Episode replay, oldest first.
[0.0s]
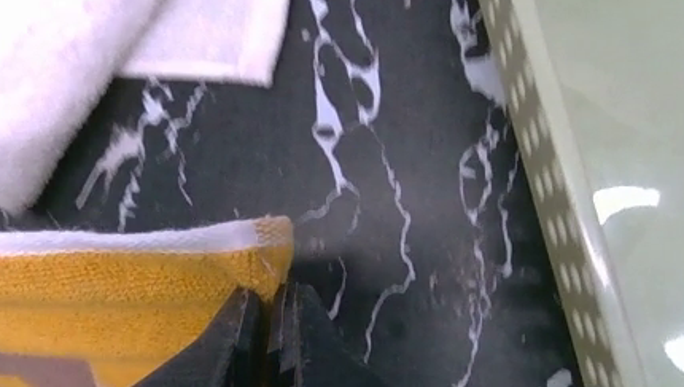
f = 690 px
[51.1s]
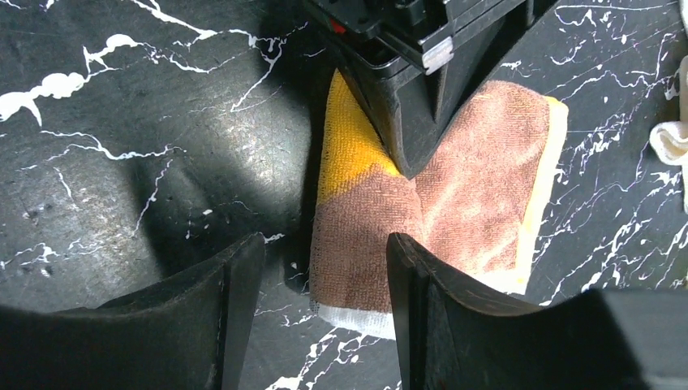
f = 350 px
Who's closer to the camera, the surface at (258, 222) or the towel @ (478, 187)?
Looks like the surface at (258, 222).
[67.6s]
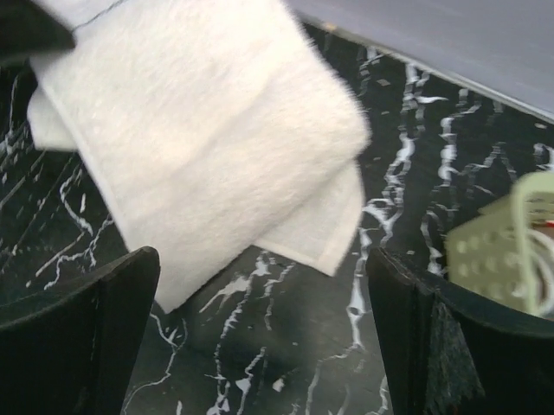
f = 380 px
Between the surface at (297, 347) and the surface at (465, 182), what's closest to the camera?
I'd say the surface at (297, 347).
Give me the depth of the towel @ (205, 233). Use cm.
21.7 centimeters from the camera.
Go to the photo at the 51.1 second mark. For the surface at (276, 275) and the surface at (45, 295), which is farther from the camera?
The more distant is the surface at (276, 275).
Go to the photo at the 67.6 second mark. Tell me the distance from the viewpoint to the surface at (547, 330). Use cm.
About 5.9 centimeters.
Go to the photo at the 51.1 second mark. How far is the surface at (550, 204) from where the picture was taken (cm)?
Maybe 26.4 centimeters.
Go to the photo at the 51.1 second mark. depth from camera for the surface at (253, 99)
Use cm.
That's 15.9 centimeters.
